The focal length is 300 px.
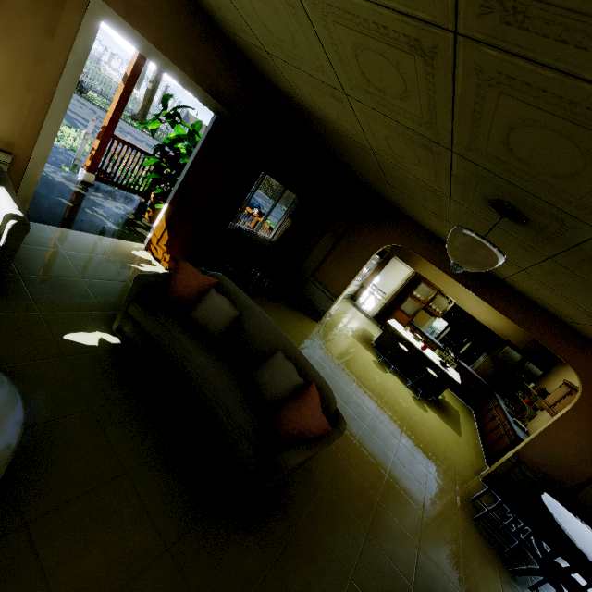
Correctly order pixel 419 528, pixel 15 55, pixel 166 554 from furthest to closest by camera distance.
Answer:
pixel 419 528 > pixel 15 55 > pixel 166 554

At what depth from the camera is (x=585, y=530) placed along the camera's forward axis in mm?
3943

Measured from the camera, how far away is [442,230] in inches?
179

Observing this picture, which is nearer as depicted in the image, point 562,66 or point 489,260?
point 562,66

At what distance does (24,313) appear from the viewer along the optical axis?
7.57 feet

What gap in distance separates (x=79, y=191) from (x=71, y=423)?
13.5 feet

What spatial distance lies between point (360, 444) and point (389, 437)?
88 centimetres

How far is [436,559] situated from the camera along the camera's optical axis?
290 cm

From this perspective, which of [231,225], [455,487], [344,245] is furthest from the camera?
[344,245]

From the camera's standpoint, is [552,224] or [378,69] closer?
[378,69]

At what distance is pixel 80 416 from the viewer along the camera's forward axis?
6.40 ft

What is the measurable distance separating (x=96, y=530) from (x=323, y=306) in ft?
17.5

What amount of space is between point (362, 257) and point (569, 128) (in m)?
4.98

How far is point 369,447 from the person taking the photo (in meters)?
3.78

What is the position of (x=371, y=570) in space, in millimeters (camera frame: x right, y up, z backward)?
(600, -2182, -2355)

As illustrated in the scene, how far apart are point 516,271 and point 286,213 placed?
4.29 meters

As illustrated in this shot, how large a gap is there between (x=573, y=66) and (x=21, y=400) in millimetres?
2659

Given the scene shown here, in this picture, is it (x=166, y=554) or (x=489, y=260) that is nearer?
(x=166, y=554)

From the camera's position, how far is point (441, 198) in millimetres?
3148

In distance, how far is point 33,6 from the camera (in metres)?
2.25

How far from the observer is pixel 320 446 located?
208 centimetres

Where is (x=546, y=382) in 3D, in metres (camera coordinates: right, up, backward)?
(6.72, -2.32, -7.95)

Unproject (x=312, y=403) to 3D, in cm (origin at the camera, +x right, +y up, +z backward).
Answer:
(12, -81, -222)
